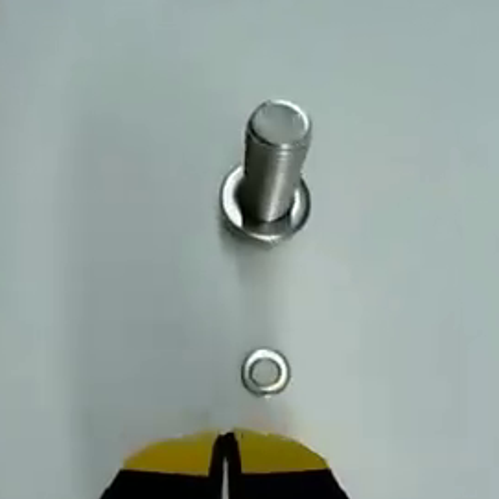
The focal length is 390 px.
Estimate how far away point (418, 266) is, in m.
0.16
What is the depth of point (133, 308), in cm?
16.2
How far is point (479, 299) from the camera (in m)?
0.15
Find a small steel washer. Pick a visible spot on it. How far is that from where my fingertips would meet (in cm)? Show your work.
Where the fingertips would meet: at (241, 419), depth ≈ 12.8 cm
Small steel washer: at (262, 361), depth ≈ 15.3 cm
Ahead = object depth - fingertip depth = 15.3 - 12.8 = 2.5 cm
Right of the fingertips ≈ 1.0 cm
Down from the fingertips ≈ -1.5 cm
Distance = √(ahead² + right² + down²) = √(2.5² + 1.0² + (-1.5)²) = 3.1 cm
